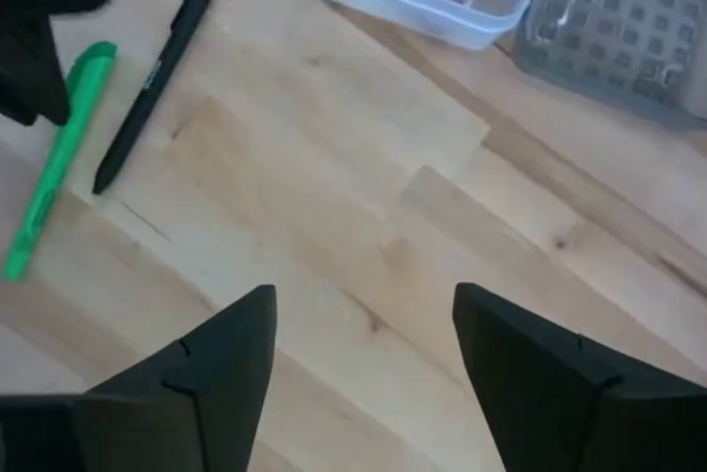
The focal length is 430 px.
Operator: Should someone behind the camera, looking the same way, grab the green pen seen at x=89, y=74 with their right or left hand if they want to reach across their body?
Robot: right
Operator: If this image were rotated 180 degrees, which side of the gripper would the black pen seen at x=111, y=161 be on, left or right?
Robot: right
